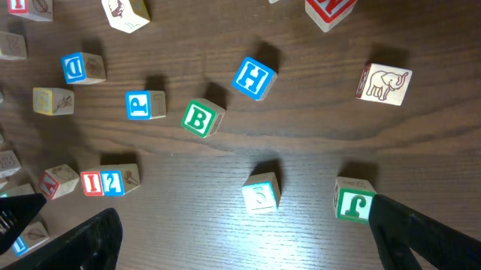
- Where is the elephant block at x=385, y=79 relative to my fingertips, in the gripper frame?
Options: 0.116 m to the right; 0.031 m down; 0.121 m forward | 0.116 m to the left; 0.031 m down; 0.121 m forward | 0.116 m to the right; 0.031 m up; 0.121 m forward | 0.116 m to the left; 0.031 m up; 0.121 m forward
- 0.116 m to the right; 0.031 m up; 0.121 m forward
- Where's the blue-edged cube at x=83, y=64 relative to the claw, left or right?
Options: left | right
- left
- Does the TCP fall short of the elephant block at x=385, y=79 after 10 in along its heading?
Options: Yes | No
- No
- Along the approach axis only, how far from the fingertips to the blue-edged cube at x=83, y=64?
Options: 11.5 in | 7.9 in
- 7.9 in
